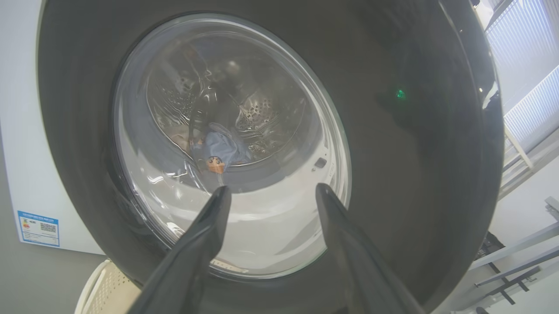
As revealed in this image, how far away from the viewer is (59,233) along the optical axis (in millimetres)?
404

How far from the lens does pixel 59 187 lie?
1.123 ft

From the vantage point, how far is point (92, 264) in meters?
0.472

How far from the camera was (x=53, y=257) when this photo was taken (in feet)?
1.436

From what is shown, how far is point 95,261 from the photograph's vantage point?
47.8 centimetres

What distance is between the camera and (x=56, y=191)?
0.345 m

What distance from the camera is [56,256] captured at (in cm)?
44.1
